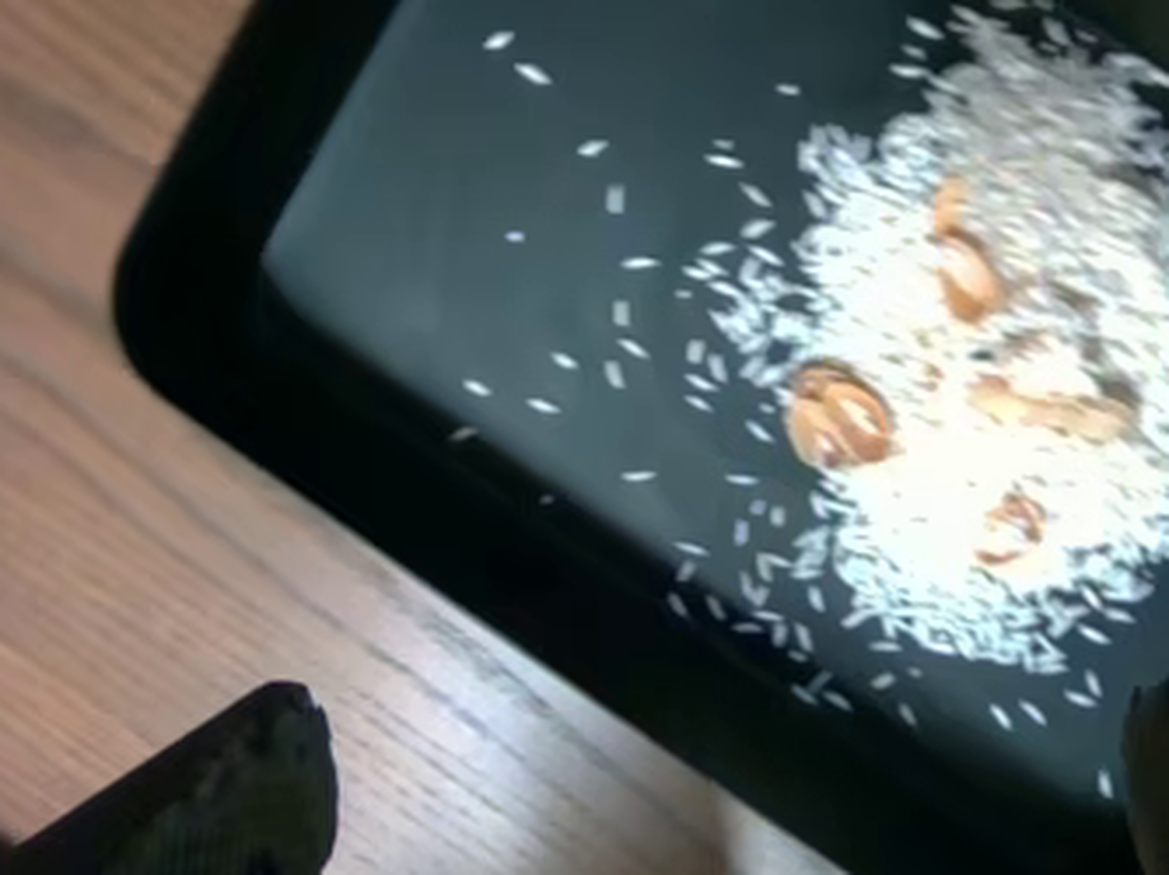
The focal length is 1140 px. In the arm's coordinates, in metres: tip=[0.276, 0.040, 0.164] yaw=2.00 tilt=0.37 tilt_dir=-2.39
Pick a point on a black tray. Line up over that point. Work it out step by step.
Black tray: pixel (964, 813)
Where the gripper would land: (804, 406)
Error right in the image ≈ 0.041 m
Error up in the image ≈ -0.099 m
Image right, in the arm's axes = (cos(yaw), sin(yaw)) = (cos(2.00), sin(2.00)) = (-0.416, 0.909)
Image up, in the arm's axes = (-sin(yaw), cos(yaw)) = (-0.909, -0.416)
Move = error right * image right + error up * image up = 0.041 * (-0.416, 0.909) + (-0.099) * (-0.909, -0.416) = (0.073, 0.078) m
New position = tip + move = (0.276, 0.040) + (0.073, 0.078) = (0.349, 0.118) m
Length of the move = sqrt(0.073^2 + 0.078^2) = 0.107 m
Lined up to begin with (within 0.02 m)? 0.107 >= 0.02, so no
